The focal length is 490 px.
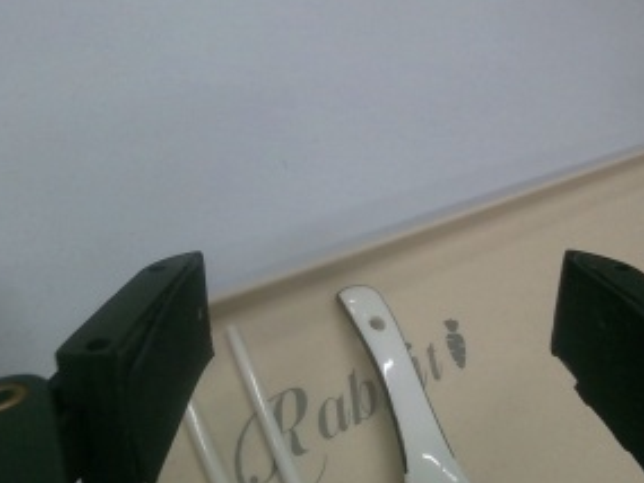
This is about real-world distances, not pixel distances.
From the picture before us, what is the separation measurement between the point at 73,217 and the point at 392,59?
19.2 cm

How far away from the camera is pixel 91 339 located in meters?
0.067

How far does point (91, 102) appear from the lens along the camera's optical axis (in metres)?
0.204

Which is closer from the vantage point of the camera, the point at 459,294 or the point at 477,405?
the point at 477,405

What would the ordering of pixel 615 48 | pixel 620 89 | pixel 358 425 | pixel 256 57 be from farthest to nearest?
pixel 615 48
pixel 620 89
pixel 256 57
pixel 358 425

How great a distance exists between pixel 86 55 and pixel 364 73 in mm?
136

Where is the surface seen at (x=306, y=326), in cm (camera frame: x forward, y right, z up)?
(17.7, -0.6, -3.1)

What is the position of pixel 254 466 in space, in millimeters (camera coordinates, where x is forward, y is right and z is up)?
(148, -21, -68)

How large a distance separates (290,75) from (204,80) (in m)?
0.044

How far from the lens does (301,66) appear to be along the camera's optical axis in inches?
10.03

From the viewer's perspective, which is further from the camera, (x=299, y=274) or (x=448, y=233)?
(x=448, y=233)

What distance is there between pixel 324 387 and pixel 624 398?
0.106 metres

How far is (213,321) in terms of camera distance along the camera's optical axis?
0.166 meters

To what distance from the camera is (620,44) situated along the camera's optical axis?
389 millimetres

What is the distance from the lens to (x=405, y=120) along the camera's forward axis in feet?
0.846

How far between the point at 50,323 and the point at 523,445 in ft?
0.557

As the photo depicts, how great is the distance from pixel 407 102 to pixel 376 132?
3.5 cm

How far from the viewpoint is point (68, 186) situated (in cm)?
18.2

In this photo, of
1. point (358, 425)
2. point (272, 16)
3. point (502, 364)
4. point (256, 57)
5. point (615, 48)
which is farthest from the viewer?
point (615, 48)

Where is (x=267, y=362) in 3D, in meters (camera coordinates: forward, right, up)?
(0.166, -0.018, -0.041)

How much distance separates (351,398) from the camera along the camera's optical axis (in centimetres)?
16.8

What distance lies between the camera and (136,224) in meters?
0.182
